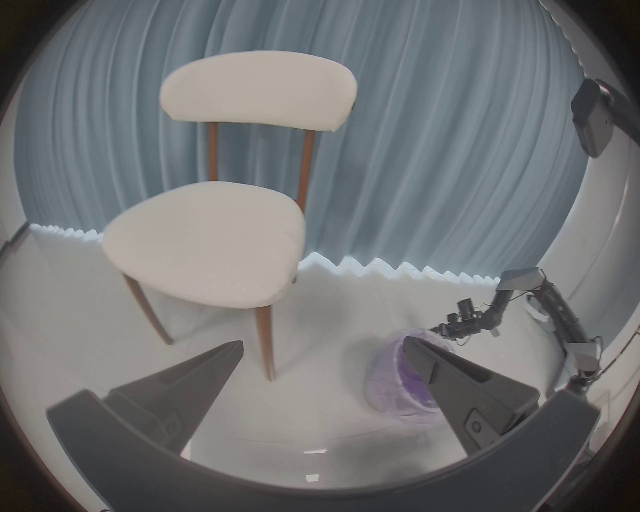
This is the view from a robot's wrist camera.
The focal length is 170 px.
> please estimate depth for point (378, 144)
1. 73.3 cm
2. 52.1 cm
2
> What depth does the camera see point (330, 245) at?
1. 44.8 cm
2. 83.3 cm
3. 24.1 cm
2
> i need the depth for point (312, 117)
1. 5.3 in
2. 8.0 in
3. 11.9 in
3
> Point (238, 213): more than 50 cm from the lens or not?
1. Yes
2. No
2
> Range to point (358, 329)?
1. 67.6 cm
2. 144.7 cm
1
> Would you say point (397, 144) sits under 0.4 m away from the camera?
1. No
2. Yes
1
